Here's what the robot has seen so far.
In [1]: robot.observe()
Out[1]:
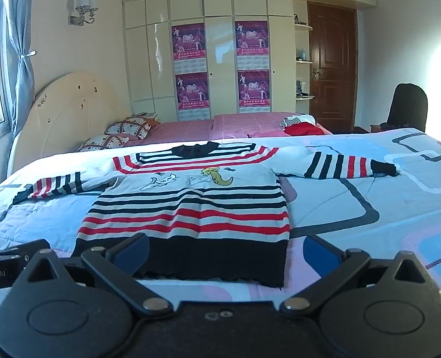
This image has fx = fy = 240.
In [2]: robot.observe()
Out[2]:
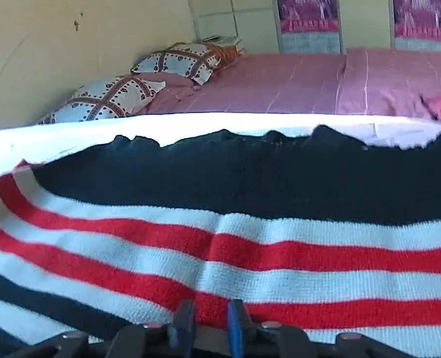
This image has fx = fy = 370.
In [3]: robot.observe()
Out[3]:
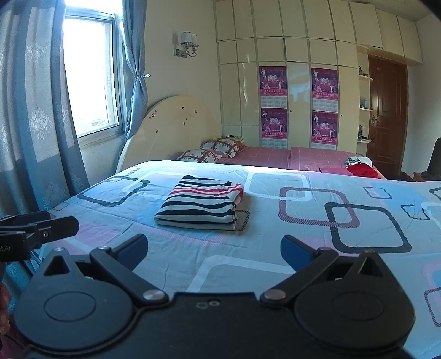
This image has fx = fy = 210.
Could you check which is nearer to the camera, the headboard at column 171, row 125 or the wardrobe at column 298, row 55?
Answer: The headboard sits closer.
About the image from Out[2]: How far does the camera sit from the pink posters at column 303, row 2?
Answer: It's roughly 2.20 metres from the lens.
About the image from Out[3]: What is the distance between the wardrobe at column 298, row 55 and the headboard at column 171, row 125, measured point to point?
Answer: Close to 2.09 metres.
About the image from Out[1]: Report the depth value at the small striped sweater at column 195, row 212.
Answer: The depth is 0.45 metres.
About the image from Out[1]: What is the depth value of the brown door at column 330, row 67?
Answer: It's roughly 3.17 metres from the lens.
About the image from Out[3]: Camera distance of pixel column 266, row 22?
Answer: I'd say 2.20 metres.
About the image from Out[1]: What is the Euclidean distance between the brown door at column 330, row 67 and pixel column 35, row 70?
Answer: They're about 3.70 metres apart.
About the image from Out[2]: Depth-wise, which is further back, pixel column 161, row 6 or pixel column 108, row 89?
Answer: That would be pixel column 161, row 6.
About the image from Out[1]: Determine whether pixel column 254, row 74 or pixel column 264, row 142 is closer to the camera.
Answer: Pixel column 264, row 142 is in front.
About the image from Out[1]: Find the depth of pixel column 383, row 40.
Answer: Its depth is about 2.38 metres.
